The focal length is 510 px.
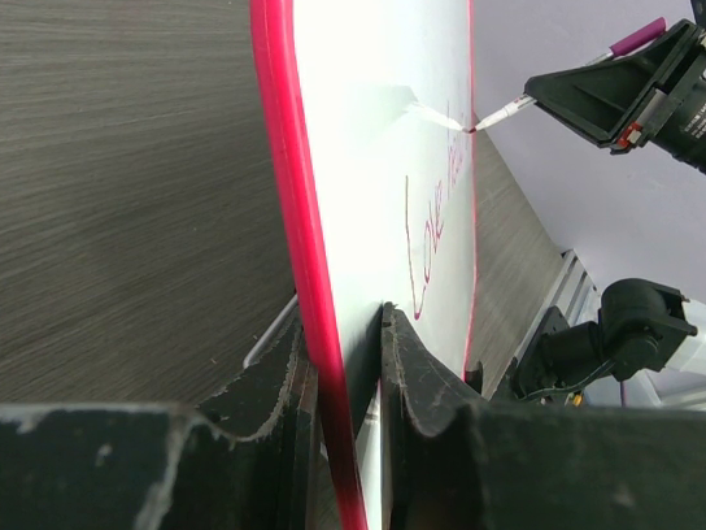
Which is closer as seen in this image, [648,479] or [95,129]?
[648,479]

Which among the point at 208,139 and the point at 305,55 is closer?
the point at 305,55

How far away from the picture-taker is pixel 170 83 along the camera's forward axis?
35.3cm

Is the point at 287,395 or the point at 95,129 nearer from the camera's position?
the point at 287,395

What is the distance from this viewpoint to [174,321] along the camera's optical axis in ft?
0.927

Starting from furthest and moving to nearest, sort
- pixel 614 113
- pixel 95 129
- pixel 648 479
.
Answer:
pixel 614 113 > pixel 95 129 > pixel 648 479

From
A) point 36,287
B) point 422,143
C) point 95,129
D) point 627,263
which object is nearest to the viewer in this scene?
point 422,143

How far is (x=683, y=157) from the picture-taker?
402 millimetres

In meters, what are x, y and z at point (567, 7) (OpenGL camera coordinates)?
(0.309, 0.371, -0.717)

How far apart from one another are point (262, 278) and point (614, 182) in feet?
2.101

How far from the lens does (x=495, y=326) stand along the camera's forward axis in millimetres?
544

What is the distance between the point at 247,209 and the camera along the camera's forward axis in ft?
1.168

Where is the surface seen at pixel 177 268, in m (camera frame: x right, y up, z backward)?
(-0.102, -0.002, -0.297)

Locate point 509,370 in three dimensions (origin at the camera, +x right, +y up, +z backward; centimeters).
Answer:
(16.0, -10.8, -51.9)

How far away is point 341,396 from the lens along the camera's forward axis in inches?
4.50

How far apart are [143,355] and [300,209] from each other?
202 millimetres

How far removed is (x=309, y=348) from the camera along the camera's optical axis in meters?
0.105

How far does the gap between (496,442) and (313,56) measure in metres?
0.080

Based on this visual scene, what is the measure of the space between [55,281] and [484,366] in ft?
1.241

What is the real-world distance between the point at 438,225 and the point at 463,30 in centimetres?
16.1

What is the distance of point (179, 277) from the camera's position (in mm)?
296

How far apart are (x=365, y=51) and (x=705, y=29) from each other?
0.390 meters

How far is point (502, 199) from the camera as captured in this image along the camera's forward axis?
0.714 m
